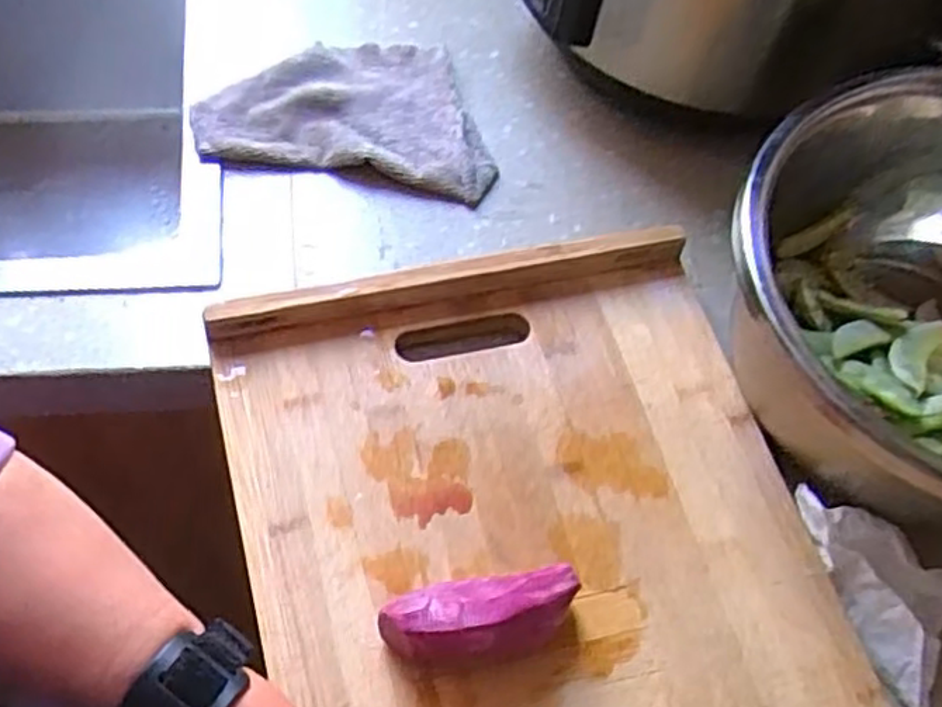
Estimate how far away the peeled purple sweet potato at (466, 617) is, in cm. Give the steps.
Opposite edges: (377, 618), (581, 587)
Real size ~ 10.2 cm
Size in pixels = sqrt((581 - 377)**2 + (618 - 587)**2) = 206 px
Focal length ~ 840 px
Distance = focal length * real size / size in pixels = 840 * 10.2 / 206 = 41.6 cm
